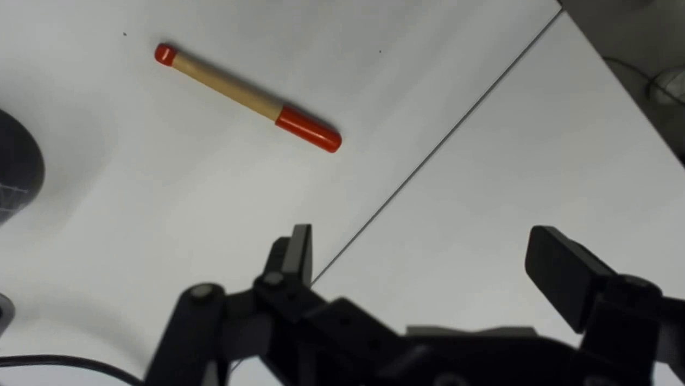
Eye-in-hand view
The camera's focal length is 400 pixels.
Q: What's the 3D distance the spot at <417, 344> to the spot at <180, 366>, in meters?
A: about 0.050m
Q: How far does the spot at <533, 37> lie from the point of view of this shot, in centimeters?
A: about 28.8cm
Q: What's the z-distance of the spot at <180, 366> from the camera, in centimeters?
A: about 8.2cm
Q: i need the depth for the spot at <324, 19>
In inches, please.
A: about 10.3in
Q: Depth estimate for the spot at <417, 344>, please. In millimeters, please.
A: about 89mm
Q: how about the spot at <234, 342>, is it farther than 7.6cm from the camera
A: yes
